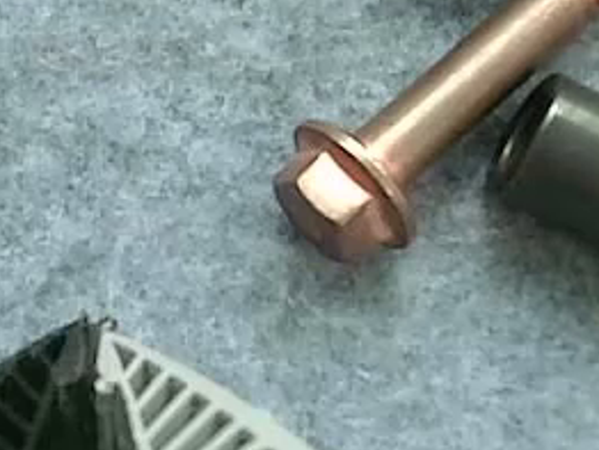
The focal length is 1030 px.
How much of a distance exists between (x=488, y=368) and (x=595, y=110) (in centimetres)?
3.6

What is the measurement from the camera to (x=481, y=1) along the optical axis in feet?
0.488

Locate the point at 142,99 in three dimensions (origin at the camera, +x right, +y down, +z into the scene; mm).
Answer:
(-22, -17, 141)

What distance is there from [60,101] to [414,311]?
0.056m

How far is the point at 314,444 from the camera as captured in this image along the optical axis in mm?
140

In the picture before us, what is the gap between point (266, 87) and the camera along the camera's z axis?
144 mm

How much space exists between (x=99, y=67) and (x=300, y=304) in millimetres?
43

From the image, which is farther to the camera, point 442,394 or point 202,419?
point 442,394

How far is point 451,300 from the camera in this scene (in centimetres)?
14.4

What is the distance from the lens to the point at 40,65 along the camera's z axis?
5.51 inches

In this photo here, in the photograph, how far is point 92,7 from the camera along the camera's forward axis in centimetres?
14.2

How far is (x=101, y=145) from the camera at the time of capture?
5.51 inches

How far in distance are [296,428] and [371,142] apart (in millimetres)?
39

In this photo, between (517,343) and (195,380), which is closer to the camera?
(195,380)

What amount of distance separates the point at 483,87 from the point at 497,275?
2.6 centimetres

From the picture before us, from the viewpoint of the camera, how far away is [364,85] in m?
0.145

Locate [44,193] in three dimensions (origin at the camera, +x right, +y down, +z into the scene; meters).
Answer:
(-0.035, -0.004, 0.138)

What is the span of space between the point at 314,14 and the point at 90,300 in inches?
1.99

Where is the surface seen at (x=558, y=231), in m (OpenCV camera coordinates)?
(0.035, 0.001, 0.147)

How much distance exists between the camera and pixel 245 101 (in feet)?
0.469
